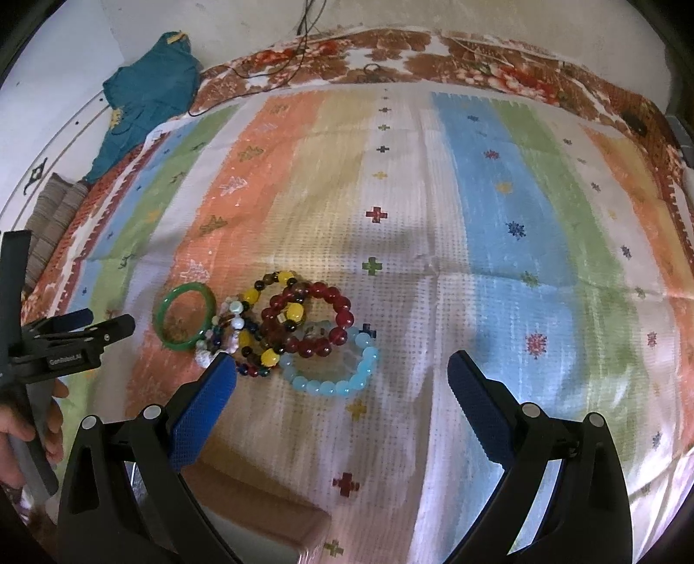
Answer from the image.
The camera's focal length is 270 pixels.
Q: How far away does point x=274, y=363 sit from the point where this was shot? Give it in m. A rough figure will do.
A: 0.19 m
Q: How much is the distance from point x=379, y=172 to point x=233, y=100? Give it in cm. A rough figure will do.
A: 48 cm
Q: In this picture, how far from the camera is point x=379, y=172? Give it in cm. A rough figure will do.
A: 28 cm
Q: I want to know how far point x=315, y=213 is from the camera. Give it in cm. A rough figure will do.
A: 26 cm
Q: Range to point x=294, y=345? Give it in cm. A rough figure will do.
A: 19 cm
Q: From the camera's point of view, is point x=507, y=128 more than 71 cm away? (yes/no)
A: no
